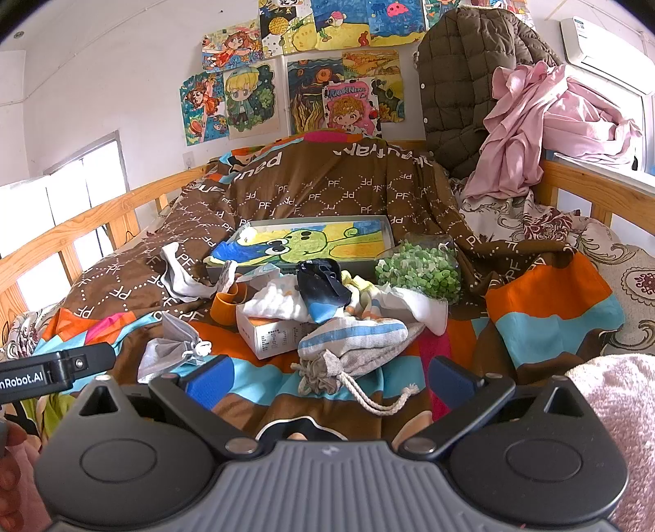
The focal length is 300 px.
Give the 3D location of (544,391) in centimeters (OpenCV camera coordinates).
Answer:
(6.0, 3.1, 6.7)

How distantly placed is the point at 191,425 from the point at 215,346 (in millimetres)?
342

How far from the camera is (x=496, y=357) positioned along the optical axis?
27.3 cm

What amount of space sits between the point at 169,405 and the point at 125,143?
1941 millimetres

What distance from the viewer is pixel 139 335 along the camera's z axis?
38.1cm

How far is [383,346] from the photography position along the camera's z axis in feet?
1.013

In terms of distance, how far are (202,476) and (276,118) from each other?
150.4 centimetres

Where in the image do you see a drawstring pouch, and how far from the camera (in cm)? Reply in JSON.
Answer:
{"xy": [352, 352], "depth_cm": 30.7}

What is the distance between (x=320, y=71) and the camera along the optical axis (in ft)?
3.796

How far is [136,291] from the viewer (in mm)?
453

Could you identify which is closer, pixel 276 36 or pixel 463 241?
pixel 463 241

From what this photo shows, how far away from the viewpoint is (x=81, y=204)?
5.133 ft

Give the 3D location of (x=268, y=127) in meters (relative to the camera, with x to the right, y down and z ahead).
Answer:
(-0.303, -0.754, 1.303)

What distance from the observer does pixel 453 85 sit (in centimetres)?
81.0

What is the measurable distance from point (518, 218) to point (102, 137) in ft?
6.989

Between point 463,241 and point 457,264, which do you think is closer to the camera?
point 457,264

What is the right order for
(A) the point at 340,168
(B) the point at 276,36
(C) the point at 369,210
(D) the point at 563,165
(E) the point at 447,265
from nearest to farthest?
(E) the point at 447,265
(D) the point at 563,165
(C) the point at 369,210
(A) the point at 340,168
(B) the point at 276,36

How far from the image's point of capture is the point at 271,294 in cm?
37.9
